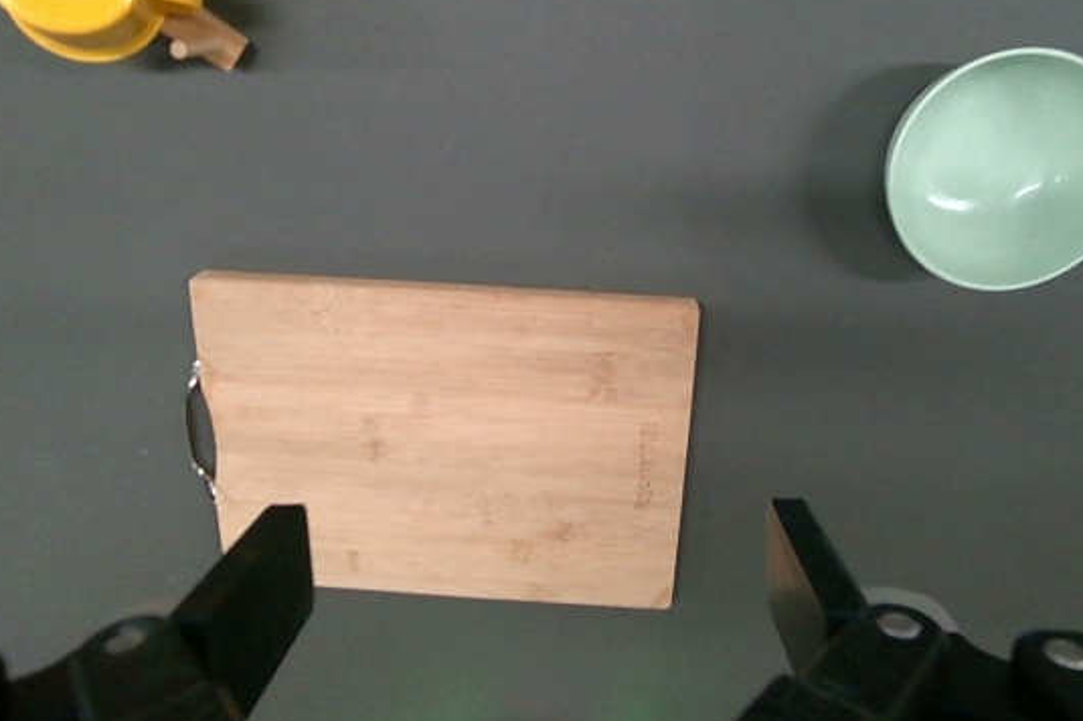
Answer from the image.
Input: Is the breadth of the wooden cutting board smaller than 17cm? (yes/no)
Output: No
